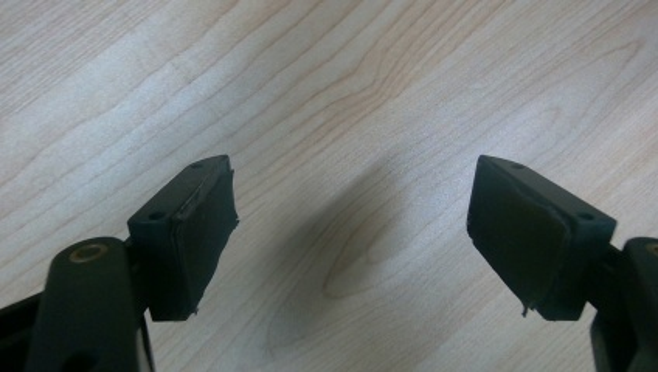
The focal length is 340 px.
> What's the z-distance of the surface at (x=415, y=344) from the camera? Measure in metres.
0.137
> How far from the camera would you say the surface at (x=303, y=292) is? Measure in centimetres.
13.5
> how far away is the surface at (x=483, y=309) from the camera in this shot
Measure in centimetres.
13.9
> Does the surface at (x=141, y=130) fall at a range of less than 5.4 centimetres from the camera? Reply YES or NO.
NO.
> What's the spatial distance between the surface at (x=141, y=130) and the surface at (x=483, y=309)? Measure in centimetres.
15.6
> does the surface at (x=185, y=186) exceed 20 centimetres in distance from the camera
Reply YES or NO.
NO.
